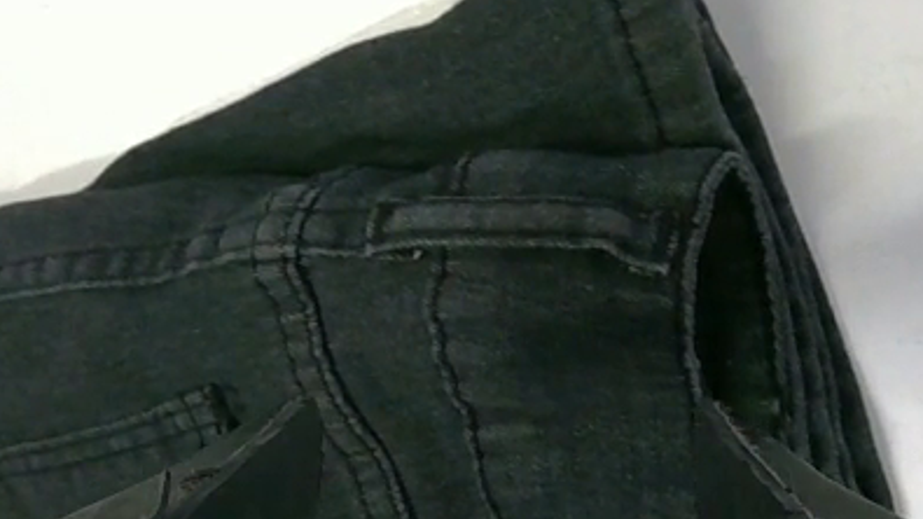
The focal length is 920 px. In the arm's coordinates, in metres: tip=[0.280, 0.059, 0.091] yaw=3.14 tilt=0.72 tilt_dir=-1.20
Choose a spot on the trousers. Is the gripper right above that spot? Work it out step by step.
Trousers: at (517, 220)
Spot straight below the gripper: (573, 357)
Error right in the image ≈ -0.009 m
Error up in the image ≈ 0.029 m
Image right, in the arm's axes = (cos(yaw), sin(yaw)) = (cos(3.14), sin(3.14)) = (-1.000, 0.002)
Image up, in the arm's axes = (-sin(yaw), cos(yaw)) = (-0.002, -1.000)
Move = error right * image right + error up * image up = -0.009 * (-1.000, 0.002) + 0.029 * (-0.002, -1.000) = (0.009, -0.029) m
Target = tip + move = (0.280, 0.059) + (0.009, -0.029) = (0.289, 0.030) m
Length of the move = sqrt(0.009^2 + (-0.029)^2) = 0.030 m
Lined up (within 0.02 m)? 0.030 >= 0.02, so no
